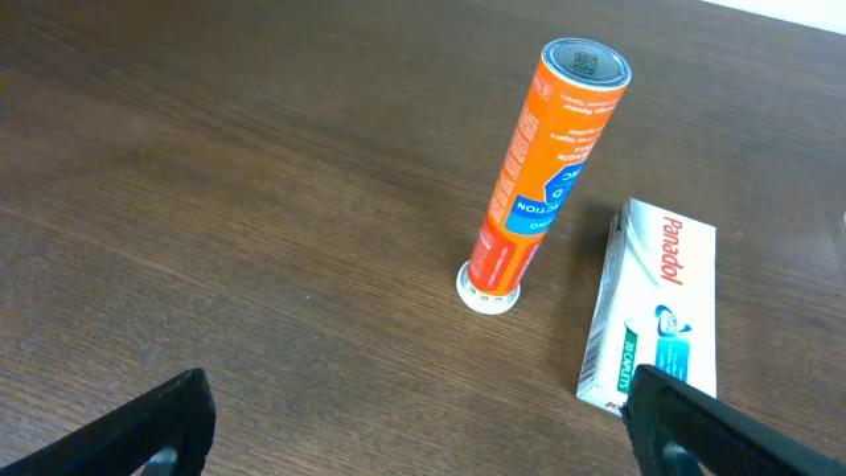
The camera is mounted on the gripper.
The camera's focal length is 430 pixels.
[INFO] the white Panadol box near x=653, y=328 lateral displacement from the gripper axis: 11.0cm right.
[INFO] the orange cylindrical tube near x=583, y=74 lateral offset from the gripper axis: 4.9cm right.
[INFO] the orange cylindrical tube ahead of fingertips along the gripper's axis: 6.7cm.
[INFO] EE-frame vertical error the orange cylindrical tube: 6.0cm up.
